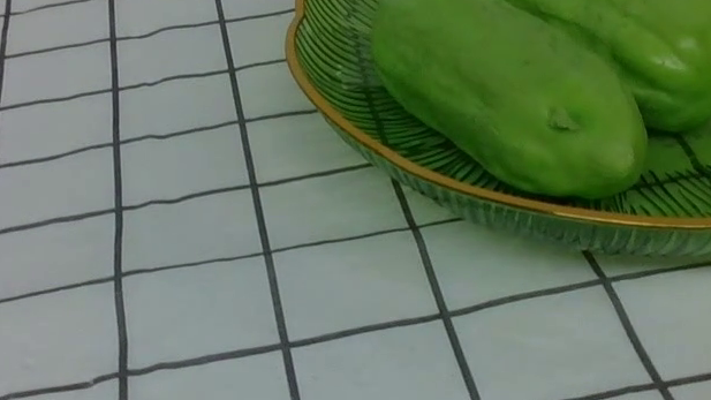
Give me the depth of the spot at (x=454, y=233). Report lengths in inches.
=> 13.2 inches
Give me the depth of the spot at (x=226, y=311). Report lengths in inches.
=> 12.4 inches
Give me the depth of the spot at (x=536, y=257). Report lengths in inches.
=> 12.7 inches
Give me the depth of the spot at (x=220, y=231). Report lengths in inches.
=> 13.6 inches
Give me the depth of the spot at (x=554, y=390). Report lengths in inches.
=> 11.1 inches
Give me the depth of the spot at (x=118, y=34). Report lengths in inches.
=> 17.9 inches
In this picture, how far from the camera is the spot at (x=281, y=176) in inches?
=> 14.4 inches
